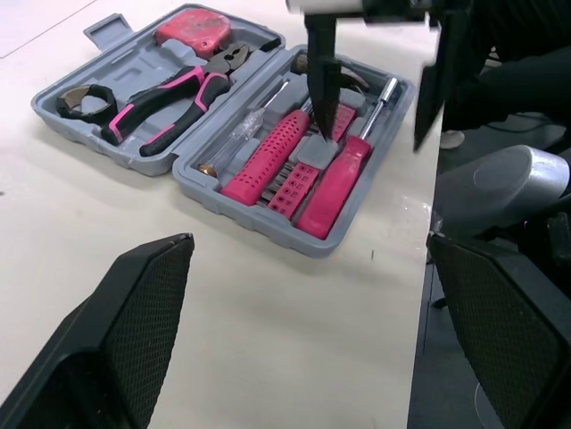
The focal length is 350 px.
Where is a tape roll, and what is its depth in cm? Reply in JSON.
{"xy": [85, 99], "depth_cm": 27.0}
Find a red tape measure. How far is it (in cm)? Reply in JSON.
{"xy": [197, 24], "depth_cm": 33.1}
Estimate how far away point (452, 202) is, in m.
0.41
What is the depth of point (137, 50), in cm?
31.3
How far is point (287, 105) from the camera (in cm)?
28.3
